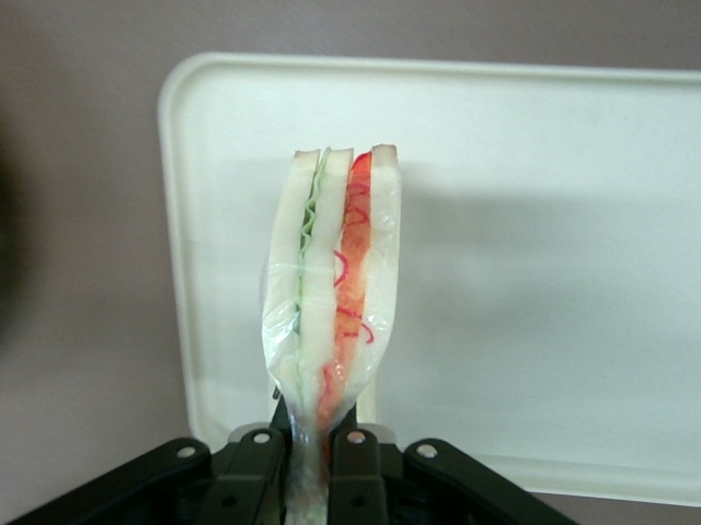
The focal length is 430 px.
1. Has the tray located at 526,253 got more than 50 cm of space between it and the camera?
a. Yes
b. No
b
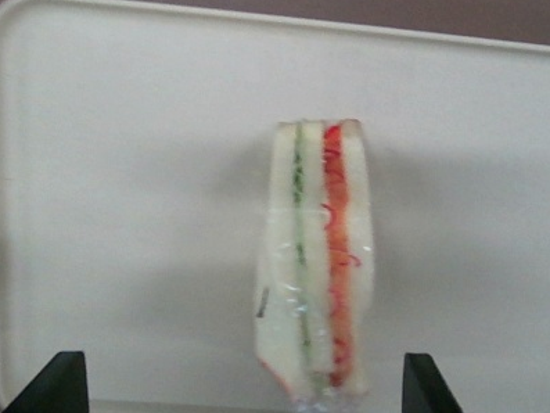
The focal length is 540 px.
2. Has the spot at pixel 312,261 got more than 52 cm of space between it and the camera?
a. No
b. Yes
a
